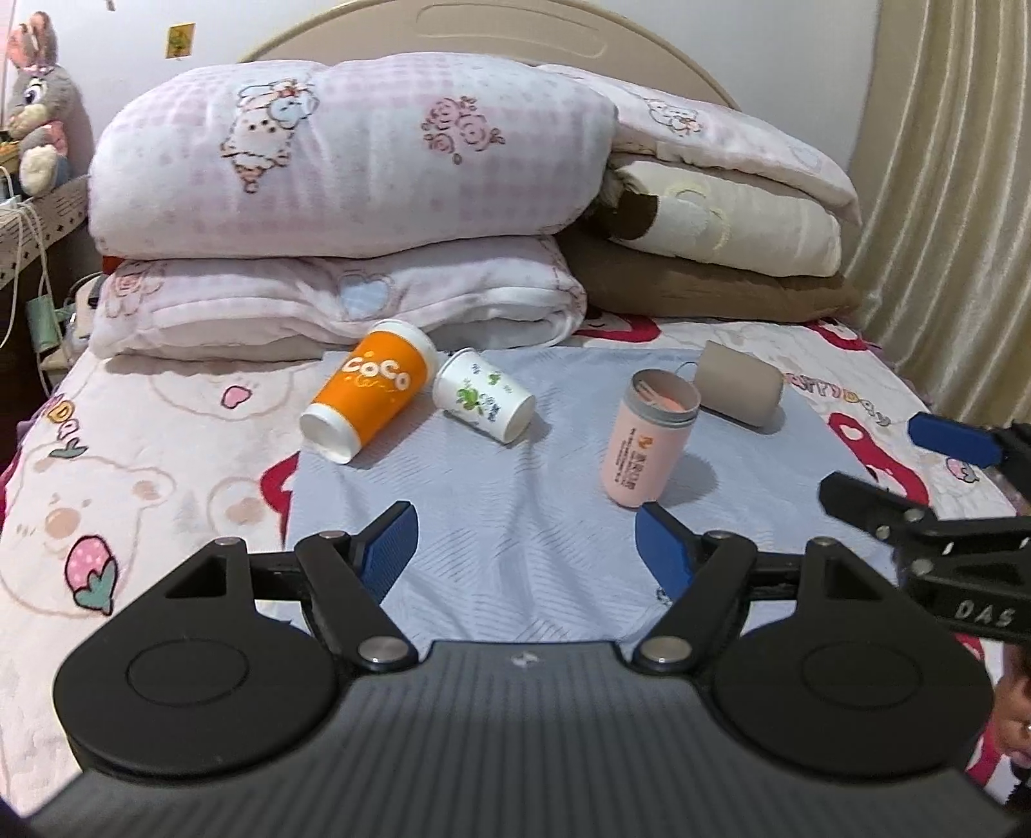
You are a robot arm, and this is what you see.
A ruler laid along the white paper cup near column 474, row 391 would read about 9.6 cm.
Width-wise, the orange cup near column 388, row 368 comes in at 6.6 cm.
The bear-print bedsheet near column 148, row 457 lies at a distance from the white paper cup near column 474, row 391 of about 34.2 cm.
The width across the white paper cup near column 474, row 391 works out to 5.8 cm.
